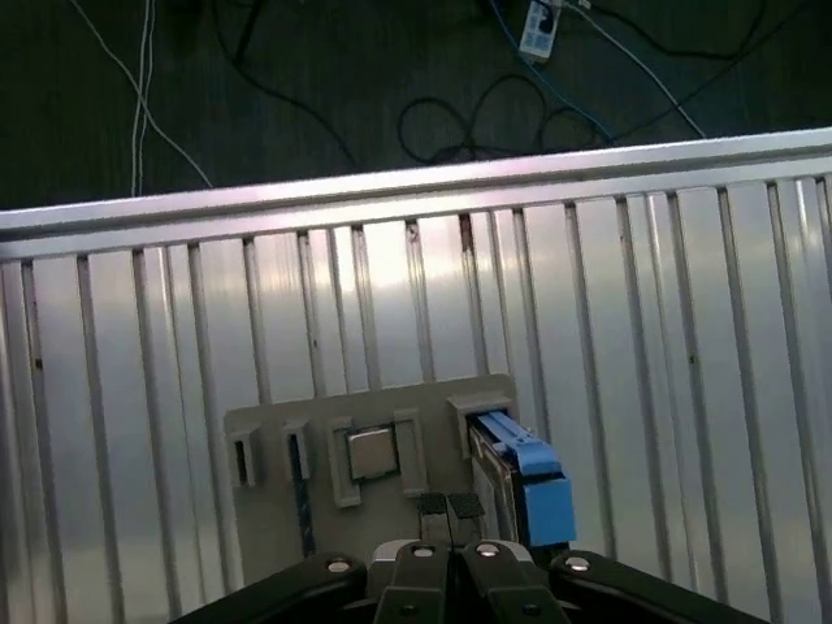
What should the robot do to move the holder seen at x=378, y=410 to where the chip seen at x=371, y=453 is? Give the distances along the camera's left/right, up/down and forward/back.
Options: left by 5 mm / up by 28 mm / back by 9 mm | left by 5 mm / down by 28 mm / back by 9 mm
left by 5 mm / down by 28 mm / back by 9 mm
Is the chip narrow enough for a parallel gripper with a 10 mm stroke?
Options: No | Yes
No
